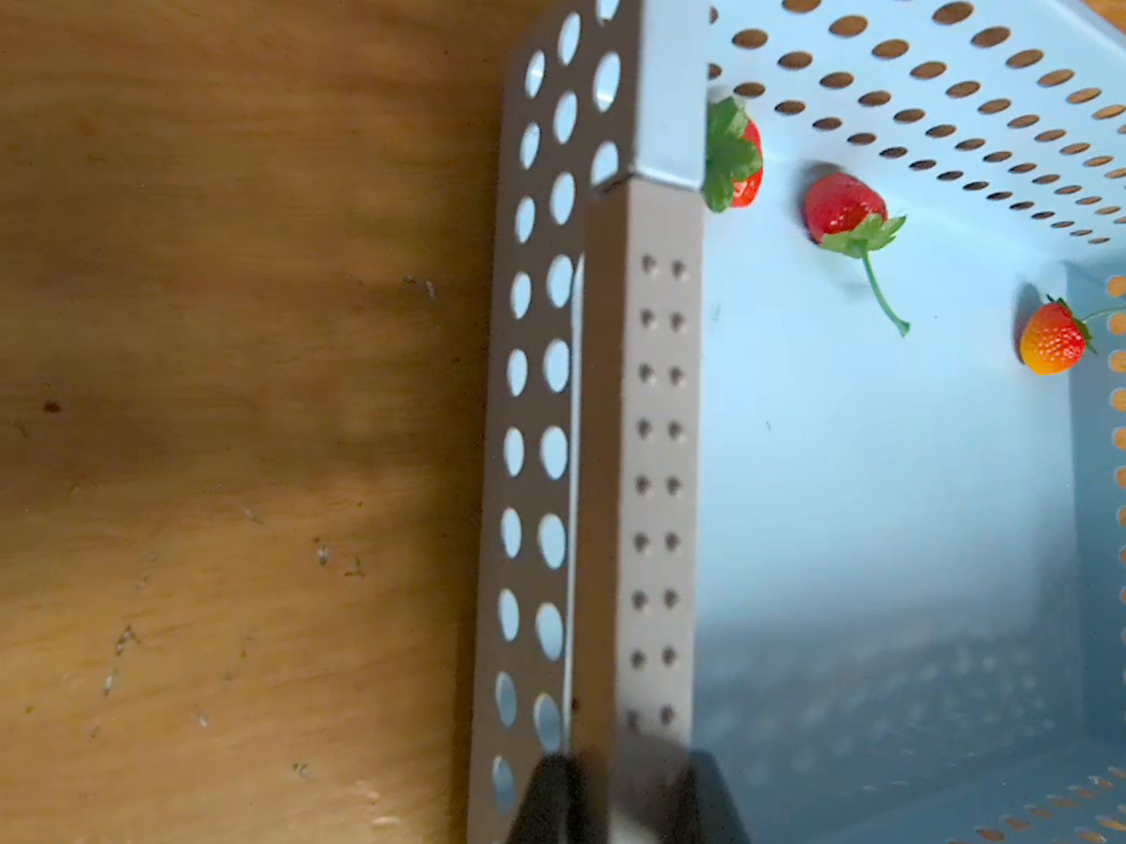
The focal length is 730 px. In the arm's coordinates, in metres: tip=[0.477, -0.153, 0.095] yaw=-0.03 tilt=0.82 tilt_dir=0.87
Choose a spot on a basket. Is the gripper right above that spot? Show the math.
Basket: pixel (849, 554)
Going straight down, the gripper lands at: (598, 779)
Gap right in the picture ≈ 0.139 m
Gap up in the picture ≈ 0.015 m
Picture right, in the arm's axes = (cos(yaw), sin(yaw)) = (cos(-0.03), sin(-0.03)) = (1.000, -0.030)
Picture up, in the arm's axes = (-sin(yaw), cos(yaw)) = (0.030, 1.000)
Move = gap right × picture right + gap up × picture up = 0.139 × (1.000, -0.030) + 0.015 × (0.030, 1.000) = (0.139, 0.011) m
Target = tip + move = (0.477, -0.153) + (0.139, 0.011) = (0.616, -0.142) m
Distance to move = √(0.139² + 0.011²) = 0.139 m
Lined up (within 0.02 m)? 0.139 ≥ 0.02, so no
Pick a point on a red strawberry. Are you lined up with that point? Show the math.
Red strawberry: pixel (849, 222)
Going straight down, the gripper lands at: (598, 779)
Gap right in the picture ≈ 0.123 m
Gap up in the picture ≈ 0.109 m
Picture right, in the arm's axes = (cos(yaw), sin(yaw)) = (cos(-0.03), sin(-0.03)) = (1.000, -0.030)
Picture up, in the arm's axes = (-sin(yaw), cos(yaw)) = (0.030, 1.000)
Move = gap right × picture right + gap up × picture up = 0.123 × (1.000, -0.030) + 0.109 × (0.030, 1.000) = (0.126, 0.105) m
Target = tip + move = (0.477, -0.153) + (0.126, 0.105) = (0.603, -0.048) m
Distance to move = √(0.126² + 0.105²) = 0.164 m
Lined up (within 0.02 m)? 0.164 ≥ 0.02, so no
